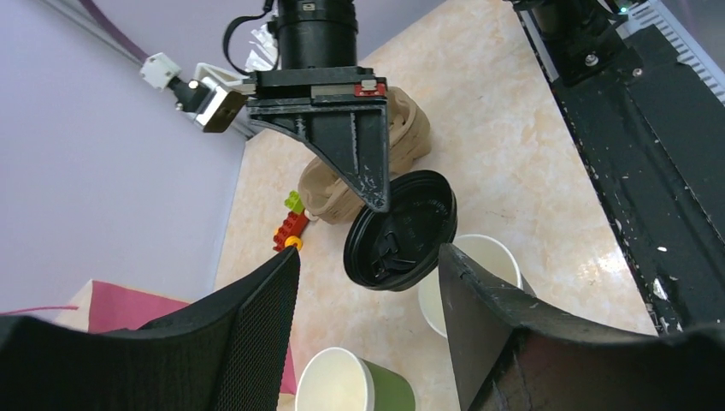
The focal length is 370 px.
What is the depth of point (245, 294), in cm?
9.4
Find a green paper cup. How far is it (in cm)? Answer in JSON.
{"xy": [345, 384], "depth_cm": 34.0}
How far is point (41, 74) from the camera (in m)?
0.676
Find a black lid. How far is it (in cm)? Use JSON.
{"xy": [396, 237], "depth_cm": 26.4}
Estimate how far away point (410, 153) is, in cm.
51.0
